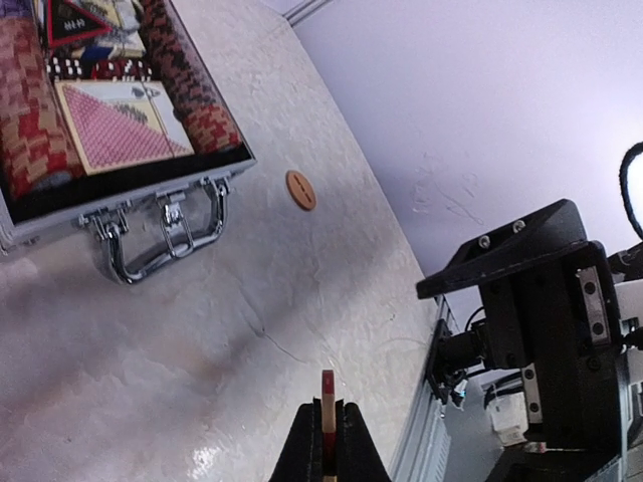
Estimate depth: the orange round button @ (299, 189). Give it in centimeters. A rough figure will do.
Close to 39 centimeters.
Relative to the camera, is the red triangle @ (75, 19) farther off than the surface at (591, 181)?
No
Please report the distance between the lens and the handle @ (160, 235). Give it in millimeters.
209 millimeters, roughly.
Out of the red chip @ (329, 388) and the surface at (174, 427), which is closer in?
The red chip @ (329, 388) is nearer.
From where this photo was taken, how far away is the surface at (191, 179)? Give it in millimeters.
209 millimeters, roughly.
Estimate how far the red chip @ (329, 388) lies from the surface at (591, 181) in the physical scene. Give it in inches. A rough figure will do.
I get 29 inches.
